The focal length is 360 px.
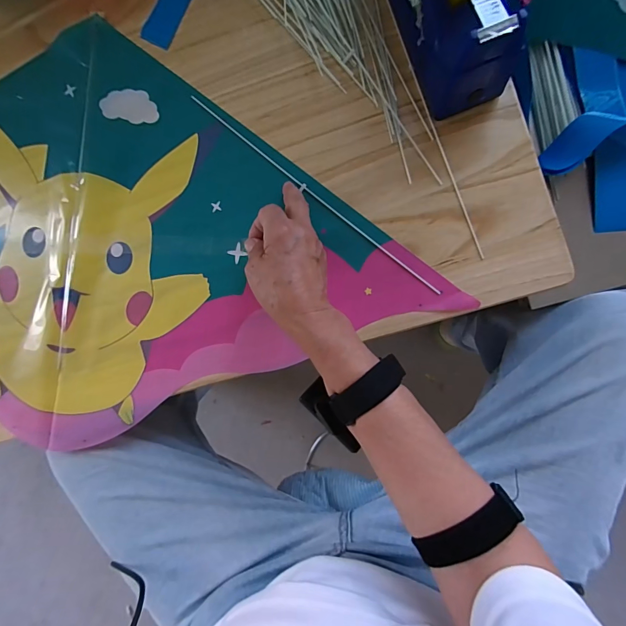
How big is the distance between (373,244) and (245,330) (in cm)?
17.0

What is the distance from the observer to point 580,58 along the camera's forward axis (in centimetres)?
38.7

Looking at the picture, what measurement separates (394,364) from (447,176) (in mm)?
212

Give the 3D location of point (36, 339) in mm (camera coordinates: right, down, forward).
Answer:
(-336, 32, 441)

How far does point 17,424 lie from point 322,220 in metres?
0.44

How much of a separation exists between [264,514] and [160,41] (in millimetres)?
568

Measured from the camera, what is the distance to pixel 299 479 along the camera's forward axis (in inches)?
21.69

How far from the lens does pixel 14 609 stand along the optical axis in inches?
40.71

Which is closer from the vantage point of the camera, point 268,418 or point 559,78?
point 559,78

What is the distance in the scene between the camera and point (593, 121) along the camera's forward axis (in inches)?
14.32

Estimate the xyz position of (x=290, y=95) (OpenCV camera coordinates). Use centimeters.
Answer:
(-2.6, -24.2, 40.3)

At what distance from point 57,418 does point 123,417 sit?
0.09 metres

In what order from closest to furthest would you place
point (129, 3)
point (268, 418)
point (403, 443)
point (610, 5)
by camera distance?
point (403, 443)
point (610, 5)
point (129, 3)
point (268, 418)

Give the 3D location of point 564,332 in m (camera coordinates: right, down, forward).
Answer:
(0.268, 0.021, 0.386)

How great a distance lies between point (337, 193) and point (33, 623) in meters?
1.44

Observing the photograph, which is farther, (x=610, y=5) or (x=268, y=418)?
(x=268, y=418)

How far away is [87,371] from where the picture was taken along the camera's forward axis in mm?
433

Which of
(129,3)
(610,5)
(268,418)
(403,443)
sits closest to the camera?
(403,443)

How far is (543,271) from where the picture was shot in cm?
36.2

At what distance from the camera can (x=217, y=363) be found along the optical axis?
0.41m

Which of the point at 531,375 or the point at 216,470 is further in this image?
the point at 216,470

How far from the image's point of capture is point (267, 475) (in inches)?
35.91

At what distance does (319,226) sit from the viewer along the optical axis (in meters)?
0.40
